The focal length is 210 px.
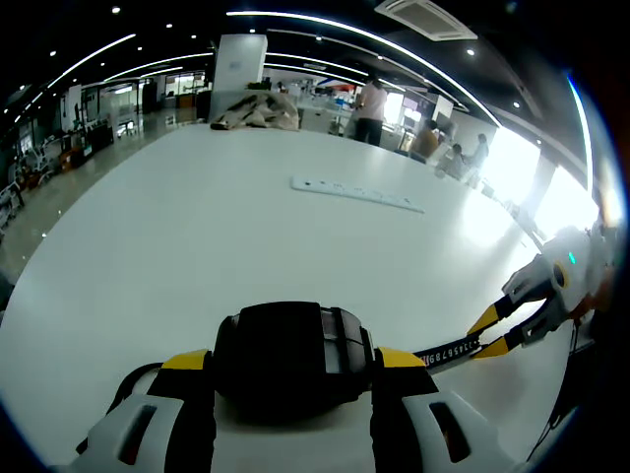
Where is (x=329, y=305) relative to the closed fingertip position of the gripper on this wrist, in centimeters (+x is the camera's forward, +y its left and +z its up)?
(7.3, -2.1, 0.7)

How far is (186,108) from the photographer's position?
4.079m

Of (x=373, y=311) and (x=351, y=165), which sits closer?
(x=373, y=311)

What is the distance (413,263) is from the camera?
26.0cm

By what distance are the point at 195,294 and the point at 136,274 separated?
7.6 centimetres

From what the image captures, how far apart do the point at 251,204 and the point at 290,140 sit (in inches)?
17.28

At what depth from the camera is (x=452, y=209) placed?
491 millimetres

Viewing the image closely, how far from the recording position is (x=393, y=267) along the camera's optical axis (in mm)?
246

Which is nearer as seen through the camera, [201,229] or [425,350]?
[425,350]

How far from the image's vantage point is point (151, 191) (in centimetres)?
27.4

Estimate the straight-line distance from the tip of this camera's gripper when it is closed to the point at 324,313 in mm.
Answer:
46

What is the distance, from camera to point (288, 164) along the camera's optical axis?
43.4 cm

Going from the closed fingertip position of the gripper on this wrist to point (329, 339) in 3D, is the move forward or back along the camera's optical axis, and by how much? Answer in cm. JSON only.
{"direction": "back", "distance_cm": 4.0}

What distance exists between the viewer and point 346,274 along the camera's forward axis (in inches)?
8.75

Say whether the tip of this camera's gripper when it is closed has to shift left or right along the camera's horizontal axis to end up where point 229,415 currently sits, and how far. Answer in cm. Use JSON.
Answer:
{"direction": "left", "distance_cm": 5.3}

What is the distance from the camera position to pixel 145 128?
3046 millimetres

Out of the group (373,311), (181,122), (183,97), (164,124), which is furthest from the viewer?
(183,97)

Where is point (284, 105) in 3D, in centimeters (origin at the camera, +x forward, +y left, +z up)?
(80.9, 8.2, 67.3)

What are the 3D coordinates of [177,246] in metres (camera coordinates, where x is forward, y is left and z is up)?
(0.204, 0.139, 0.004)

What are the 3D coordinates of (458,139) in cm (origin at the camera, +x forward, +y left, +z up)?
(399.6, -432.6, 307.4)

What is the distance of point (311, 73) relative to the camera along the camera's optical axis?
4541mm

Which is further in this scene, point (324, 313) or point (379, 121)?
point (379, 121)

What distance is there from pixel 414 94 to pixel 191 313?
12.927 feet

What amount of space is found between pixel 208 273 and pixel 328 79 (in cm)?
681.1

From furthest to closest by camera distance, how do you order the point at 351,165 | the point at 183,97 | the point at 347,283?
the point at 183,97
the point at 351,165
the point at 347,283

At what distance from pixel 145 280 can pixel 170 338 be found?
7.1cm

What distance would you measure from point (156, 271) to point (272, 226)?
0.149 metres
